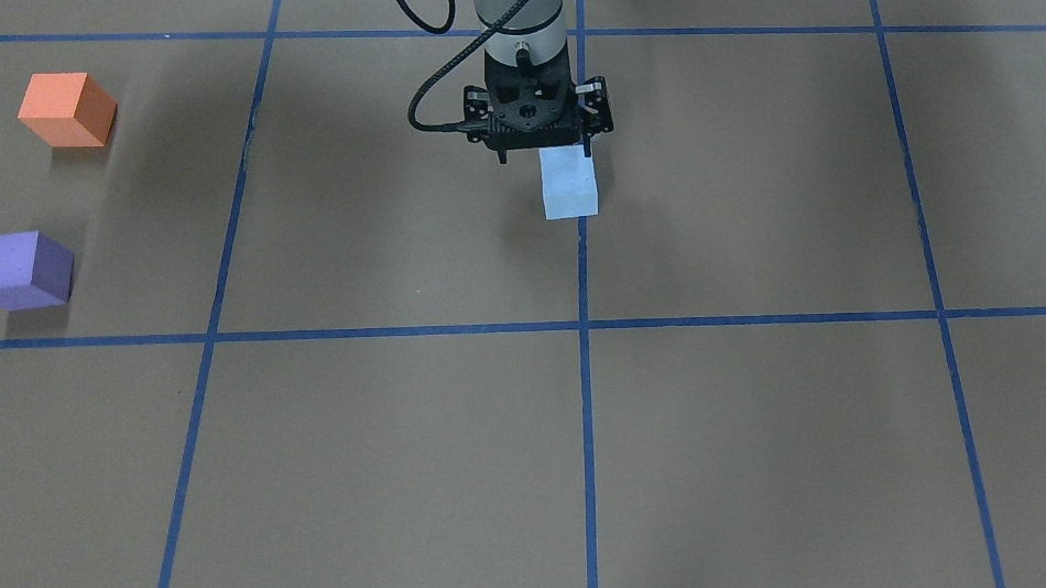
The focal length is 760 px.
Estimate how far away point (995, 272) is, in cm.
88.2
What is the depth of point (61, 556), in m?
0.722
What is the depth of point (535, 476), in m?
0.768
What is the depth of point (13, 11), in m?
0.965
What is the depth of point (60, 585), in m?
0.710
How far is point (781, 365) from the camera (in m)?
0.829
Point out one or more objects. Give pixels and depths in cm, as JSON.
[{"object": "purple foam block", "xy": [20, 270], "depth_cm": 76.6}]
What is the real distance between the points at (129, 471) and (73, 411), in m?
0.094
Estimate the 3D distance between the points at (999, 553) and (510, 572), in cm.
48.1
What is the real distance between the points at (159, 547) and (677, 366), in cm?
53.2
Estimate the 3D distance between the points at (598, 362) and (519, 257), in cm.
15.2
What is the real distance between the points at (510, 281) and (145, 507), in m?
0.411
